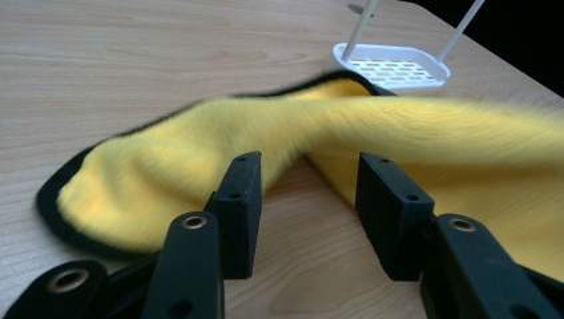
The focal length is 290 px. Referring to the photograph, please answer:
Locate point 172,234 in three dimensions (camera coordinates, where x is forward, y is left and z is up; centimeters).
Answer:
(6.3, 2.4, -1.6)

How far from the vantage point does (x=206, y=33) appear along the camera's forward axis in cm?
29.5

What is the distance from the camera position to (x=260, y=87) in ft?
0.84

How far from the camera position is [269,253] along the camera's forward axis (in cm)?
15.6

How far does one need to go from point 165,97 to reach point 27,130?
0.271ft

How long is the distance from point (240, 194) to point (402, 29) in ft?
1.73

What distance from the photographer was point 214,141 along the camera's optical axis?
0.500 feet

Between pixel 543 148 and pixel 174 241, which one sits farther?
pixel 543 148

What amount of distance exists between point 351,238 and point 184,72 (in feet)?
0.60

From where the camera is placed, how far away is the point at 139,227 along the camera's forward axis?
129 millimetres

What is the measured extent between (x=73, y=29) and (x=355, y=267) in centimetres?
28.3

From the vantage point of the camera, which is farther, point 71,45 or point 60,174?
point 71,45

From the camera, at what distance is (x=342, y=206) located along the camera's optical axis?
0.19 meters

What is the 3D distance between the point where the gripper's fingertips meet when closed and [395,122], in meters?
0.05

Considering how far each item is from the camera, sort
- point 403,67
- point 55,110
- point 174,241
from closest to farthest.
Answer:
point 174,241
point 55,110
point 403,67

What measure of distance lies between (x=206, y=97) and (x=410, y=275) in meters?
0.19

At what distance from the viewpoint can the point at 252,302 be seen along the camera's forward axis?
0.451ft

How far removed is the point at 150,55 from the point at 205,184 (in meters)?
0.17

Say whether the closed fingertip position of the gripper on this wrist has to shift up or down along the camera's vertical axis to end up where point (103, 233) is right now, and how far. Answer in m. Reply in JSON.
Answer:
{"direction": "down", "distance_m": 0.024}

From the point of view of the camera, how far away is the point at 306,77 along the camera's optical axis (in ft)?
0.95

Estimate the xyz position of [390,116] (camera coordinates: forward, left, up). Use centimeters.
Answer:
(12.8, -4.8, 1.9)

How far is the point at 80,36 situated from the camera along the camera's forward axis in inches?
9.22

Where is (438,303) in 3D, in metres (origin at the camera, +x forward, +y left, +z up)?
(0.065, -0.035, -0.033)

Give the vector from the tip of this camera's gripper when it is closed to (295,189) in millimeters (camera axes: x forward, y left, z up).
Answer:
(77, 1, -12)

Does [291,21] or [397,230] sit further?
[291,21]

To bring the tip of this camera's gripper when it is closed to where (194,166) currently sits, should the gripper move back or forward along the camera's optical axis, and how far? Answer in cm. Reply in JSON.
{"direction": "forward", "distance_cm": 2.2}

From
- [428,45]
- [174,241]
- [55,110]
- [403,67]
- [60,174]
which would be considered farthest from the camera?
[428,45]
